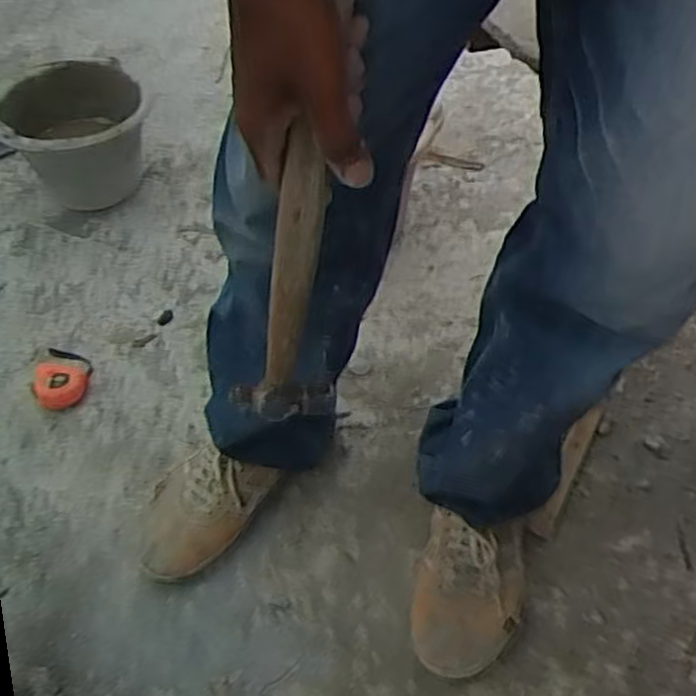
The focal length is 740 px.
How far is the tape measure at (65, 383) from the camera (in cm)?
92.5
